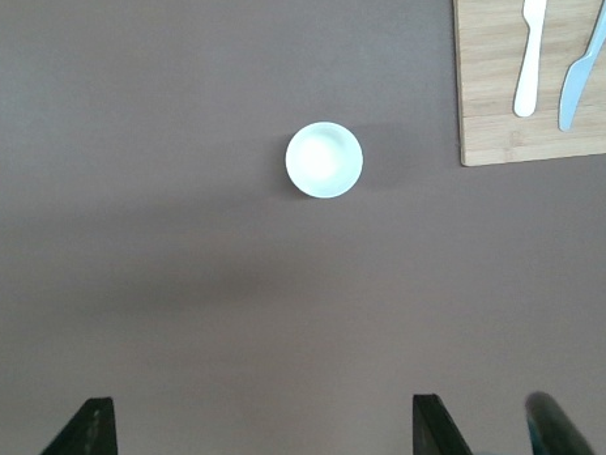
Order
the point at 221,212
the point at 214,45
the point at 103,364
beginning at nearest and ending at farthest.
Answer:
the point at 214,45 < the point at 221,212 < the point at 103,364

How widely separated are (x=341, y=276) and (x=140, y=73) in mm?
334

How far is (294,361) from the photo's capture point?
639 millimetres

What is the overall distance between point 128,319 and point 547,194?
0.529m

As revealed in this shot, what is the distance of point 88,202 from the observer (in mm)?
603

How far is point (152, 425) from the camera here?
26.04 inches

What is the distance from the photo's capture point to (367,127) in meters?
0.580

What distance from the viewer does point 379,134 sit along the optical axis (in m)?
0.581

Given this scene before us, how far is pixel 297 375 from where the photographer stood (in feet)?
2.111

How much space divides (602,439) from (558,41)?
0.499 meters

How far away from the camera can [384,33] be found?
55.8 centimetres

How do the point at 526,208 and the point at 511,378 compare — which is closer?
the point at 526,208

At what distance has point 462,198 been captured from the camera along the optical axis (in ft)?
1.948

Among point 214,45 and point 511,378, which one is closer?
point 214,45

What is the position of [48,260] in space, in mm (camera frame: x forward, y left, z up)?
(619, 314, -41)

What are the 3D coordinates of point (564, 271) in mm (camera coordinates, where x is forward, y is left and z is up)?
(608, -314, -52)

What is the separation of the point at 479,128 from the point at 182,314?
16.37 inches

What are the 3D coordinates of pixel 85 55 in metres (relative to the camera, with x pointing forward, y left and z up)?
(0.568, 0.249, 0.197)

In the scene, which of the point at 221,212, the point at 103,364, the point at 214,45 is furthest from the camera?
the point at 103,364

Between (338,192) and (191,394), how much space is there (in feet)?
1.102

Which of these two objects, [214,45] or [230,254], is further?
[230,254]

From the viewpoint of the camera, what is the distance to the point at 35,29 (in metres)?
0.563

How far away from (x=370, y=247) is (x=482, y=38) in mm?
263
